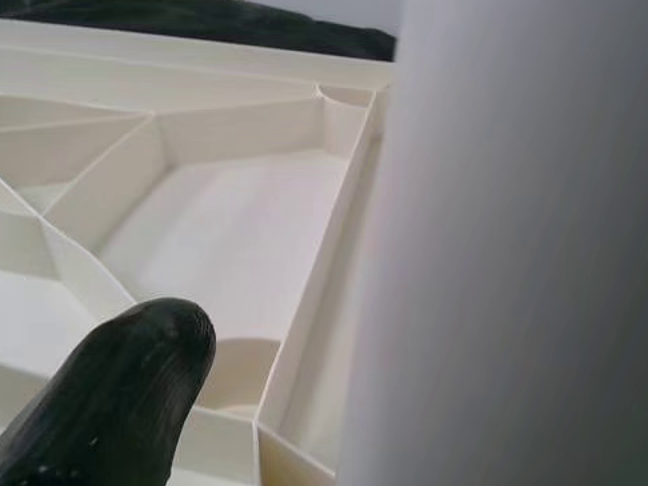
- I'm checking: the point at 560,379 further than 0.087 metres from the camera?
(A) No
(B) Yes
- A
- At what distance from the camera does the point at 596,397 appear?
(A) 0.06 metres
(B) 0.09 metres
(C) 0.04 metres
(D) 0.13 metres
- A
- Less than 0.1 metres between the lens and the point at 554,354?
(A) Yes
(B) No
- A
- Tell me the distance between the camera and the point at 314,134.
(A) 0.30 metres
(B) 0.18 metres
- A
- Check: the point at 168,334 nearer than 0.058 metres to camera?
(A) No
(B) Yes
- A
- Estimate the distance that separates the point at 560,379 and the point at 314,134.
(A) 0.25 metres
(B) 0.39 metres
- A
